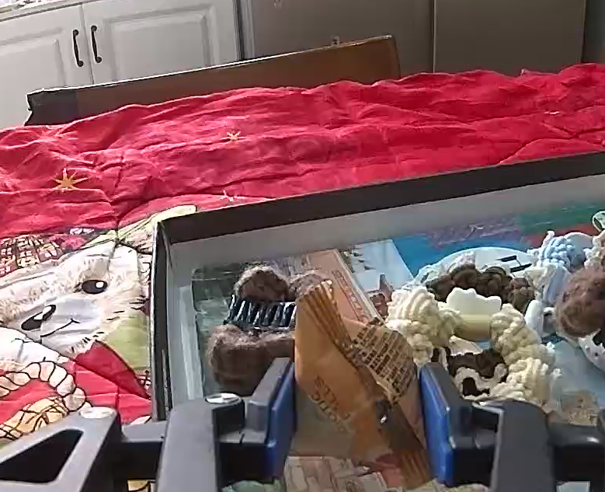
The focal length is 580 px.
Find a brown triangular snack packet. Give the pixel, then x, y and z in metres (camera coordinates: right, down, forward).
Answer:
[356, 363], at (0.013, 0.030, 0.145)

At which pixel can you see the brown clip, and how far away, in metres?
[604,293], 0.169 metres

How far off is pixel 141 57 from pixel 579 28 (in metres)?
1.255

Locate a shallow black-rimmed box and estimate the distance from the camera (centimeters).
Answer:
(402, 200), 30.0 centimeters

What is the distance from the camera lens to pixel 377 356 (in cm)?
14.9

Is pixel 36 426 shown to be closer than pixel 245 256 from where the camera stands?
Yes

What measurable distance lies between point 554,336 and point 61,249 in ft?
0.907

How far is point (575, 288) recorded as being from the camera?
0.176m

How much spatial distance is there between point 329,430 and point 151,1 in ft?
5.377

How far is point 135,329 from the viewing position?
10.49 inches

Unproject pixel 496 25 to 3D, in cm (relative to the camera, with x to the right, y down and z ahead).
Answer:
(48.9, -56.7, 134.5)

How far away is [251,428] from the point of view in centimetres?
11.4

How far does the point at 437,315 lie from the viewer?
205mm

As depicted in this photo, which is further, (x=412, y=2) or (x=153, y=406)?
(x=412, y=2)

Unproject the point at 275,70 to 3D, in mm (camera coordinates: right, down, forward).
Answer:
(-36, -218, 697)

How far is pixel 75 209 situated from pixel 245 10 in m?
1.176

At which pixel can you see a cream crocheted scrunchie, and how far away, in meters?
[472,324], 0.213 meters

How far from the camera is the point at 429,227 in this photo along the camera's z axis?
0.306 metres

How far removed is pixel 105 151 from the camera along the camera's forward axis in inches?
17.11

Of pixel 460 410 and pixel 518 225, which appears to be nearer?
pixel 460 410

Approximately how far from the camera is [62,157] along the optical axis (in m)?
0.428
